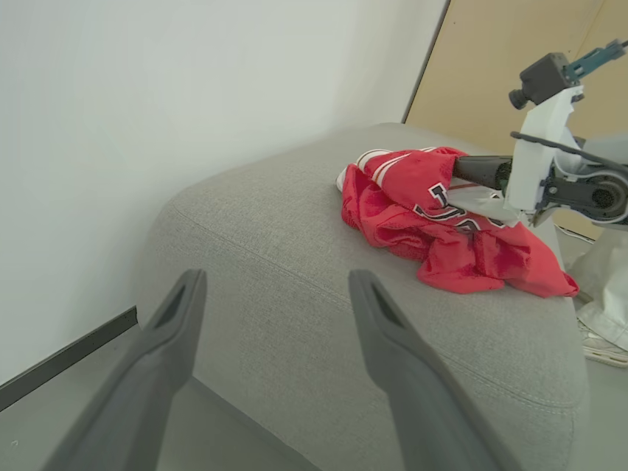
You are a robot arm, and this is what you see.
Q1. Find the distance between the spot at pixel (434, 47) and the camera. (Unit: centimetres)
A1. 140.4 centimeters

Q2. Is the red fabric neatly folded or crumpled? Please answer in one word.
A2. Crumpled

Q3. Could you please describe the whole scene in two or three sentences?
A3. A rounded grey upholstered seat or cushion stands against a pale wall, with a crumpled red garment with white markings lying on it. Another robot gripper or arm, white and black, reaches in from the right and touches the red fabric. Two dark, blurry gripper fingers are visible in the foreground, and a tan panel is in the background at the upper right.

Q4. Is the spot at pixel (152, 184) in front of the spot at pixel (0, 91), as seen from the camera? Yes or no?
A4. no

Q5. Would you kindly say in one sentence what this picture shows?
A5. It shows a robotic gripper reaching toward a piece of red fabric with white markings on a grey cushioned surface, seen from between two dark gripper fingers.

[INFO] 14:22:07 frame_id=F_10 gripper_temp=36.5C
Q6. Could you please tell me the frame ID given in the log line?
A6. F_10

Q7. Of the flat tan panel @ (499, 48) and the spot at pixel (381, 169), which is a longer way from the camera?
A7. the flat tan panel @ (499, 48)

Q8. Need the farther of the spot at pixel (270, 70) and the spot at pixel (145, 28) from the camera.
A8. the spot at pixel (270, 70)

